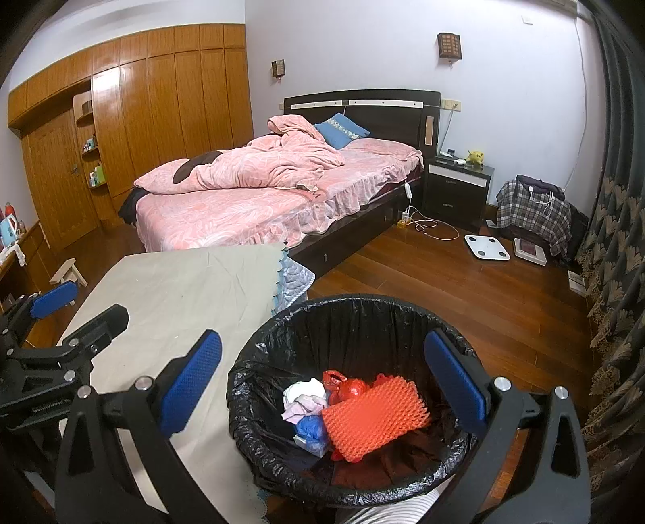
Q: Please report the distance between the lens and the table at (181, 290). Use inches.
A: Around 19.2 inches.
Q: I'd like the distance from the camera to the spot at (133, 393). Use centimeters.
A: Around 5.8 centimeters.
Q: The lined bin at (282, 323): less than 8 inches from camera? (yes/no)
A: No.
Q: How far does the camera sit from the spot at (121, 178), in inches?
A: Around 84.6 inches.
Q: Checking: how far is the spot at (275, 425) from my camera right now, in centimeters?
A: Around 29.9 centimeters.
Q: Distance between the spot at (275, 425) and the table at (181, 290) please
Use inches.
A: Around 14.2 inches.
